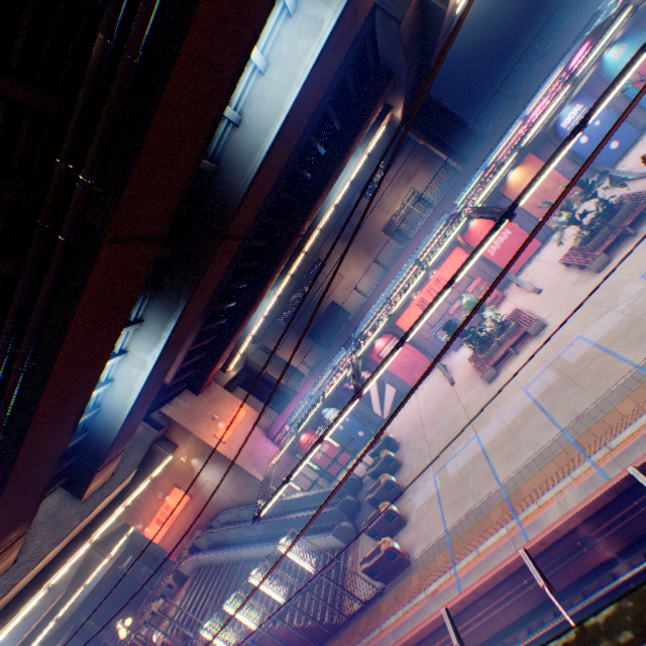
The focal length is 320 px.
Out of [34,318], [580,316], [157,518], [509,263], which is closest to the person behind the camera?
[509,263]

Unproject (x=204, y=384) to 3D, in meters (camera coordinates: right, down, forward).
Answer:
(-10.03, 5.16, 27.31)

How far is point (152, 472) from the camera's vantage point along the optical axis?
2222 cm

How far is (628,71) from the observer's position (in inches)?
297

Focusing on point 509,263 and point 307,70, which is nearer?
point 509,263

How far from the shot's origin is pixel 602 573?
8.85m

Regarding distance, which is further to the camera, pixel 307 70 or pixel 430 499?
pixel 430 499

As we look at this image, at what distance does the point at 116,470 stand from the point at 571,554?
22127 mm

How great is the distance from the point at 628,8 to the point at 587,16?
1224cm

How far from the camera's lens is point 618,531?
8.90 meters

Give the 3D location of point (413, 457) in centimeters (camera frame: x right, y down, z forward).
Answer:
(527, 785, 1883)

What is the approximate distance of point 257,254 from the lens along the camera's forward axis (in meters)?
23.2

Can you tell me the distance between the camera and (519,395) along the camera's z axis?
1421 centimetres

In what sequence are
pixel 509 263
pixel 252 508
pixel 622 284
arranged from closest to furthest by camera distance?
pixel 509 263, pixel 622 284, pixel 252 508

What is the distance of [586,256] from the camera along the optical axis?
15.0m

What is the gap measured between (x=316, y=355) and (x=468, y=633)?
3825 cm

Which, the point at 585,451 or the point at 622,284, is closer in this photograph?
the point at 585,451

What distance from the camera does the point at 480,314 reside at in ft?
54.6

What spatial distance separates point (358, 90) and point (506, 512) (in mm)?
22908

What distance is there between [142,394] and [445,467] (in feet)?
48.7

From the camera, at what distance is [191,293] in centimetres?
1297

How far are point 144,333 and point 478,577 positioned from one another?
603 inches

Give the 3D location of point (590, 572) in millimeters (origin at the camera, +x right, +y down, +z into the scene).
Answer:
(7655, 7136, 9227)
